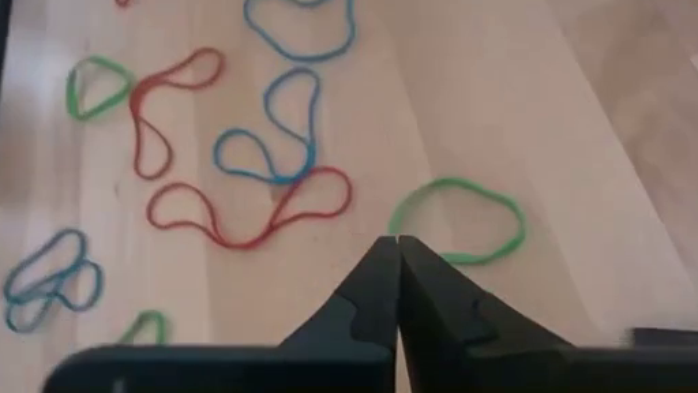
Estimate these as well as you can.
How far off is point (503,120) from whoever took this picture?
Options: 2022 millimeters | 489 millimeters | 240 millimeters | 994 millimeters
240 millimeters
i need the depth for point (379,97)
Options: 267 millimeters | 742 millimeters | 445 millimeters | 1238 millimeters
267 millimeters
which one is more distant point (132,64) or point (203,294)
Options: point (203,294) | point (132,64)
point (132,64)
what is distance of point (649,250) to the camera
Options: 200 millimeters | 142 millimeters | 101 millimeters | 281 millimeters
200 millimeters
Where along the depth axis is point (116,178), counting from the camera?
Options: 590 millimeters | 1152 millimeters | 303 millimeters
303 millimeters
Estimate depth: point (10,23).
Options: 906 millimeters | 605 millimeters | 404 millimeters | 1357 millimeters
404 millimeters
